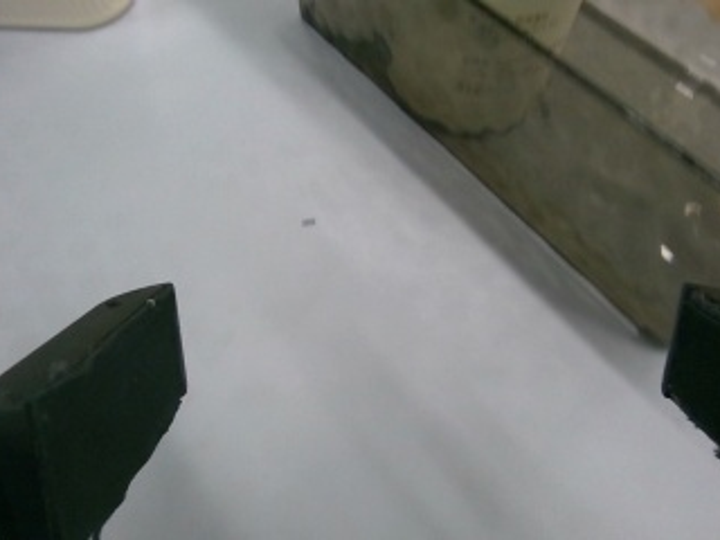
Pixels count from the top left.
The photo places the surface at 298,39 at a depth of 270 millimeters.
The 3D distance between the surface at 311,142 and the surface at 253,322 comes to 94 millimeters.
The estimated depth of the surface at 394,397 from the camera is 179 millimeters.
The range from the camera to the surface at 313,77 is 257 millimeters.
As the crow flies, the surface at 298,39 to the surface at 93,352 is 247 millimeters.
